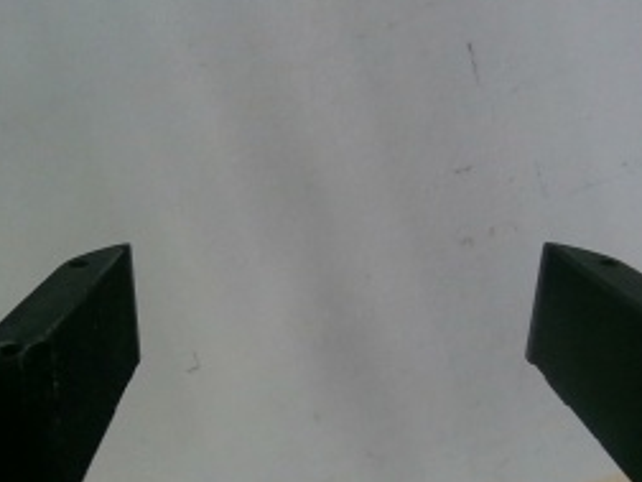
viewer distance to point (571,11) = 206 millimeters
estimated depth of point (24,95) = 193 millimeters
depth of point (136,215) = 202 millimeters
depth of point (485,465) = 228 millimeters
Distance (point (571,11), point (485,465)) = 177 millimeters
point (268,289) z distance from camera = 210 millimeters
